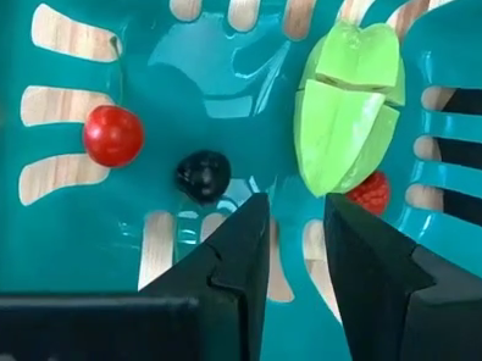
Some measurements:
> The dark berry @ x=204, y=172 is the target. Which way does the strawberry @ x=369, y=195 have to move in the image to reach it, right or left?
left
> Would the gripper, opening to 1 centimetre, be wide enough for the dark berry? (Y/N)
N
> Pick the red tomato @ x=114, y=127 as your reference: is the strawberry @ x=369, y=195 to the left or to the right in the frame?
right
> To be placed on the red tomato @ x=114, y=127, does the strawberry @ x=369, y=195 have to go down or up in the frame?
up
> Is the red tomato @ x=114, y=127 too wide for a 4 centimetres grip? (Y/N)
N
